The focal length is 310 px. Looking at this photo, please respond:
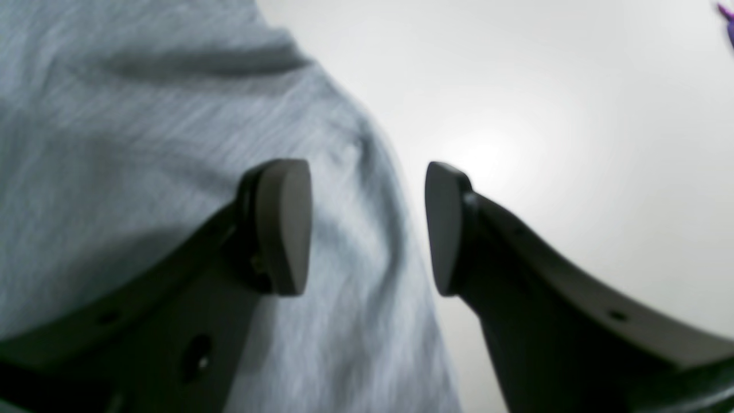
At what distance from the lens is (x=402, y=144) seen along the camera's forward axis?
0.638 feet

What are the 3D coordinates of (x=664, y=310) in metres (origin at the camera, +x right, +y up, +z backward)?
(0.220, -0.076, -0.229)

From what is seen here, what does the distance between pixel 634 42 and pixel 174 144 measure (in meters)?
0.368

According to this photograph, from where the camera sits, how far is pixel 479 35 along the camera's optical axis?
0.741 ft

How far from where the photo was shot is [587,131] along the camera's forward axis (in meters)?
0.237

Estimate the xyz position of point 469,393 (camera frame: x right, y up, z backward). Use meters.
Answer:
(0.060, -0.109, -0.183)

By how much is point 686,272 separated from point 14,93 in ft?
1.464

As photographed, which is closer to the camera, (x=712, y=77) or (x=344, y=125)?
(x=344, y=125)

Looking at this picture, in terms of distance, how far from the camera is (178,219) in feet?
0.522

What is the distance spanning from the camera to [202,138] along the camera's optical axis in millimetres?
170

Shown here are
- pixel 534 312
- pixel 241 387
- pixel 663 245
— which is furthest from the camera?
pixel 663 245

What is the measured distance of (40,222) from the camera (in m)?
0.146

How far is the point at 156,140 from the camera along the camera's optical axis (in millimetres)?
164

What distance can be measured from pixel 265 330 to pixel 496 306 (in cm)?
12.3

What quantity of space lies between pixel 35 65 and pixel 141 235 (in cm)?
10.6

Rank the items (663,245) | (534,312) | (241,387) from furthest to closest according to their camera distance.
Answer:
1. (663,245)
2. (241,387)
3. (534,312)

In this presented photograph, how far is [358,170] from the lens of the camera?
18.5cm

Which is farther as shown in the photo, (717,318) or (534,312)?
(717,318)

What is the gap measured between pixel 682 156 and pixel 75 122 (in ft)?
1.395

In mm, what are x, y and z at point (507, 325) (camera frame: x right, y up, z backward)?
(33, -28, -75)

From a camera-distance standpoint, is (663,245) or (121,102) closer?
(121,102)

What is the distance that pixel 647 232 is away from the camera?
236 mm

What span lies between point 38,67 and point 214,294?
0.600ft
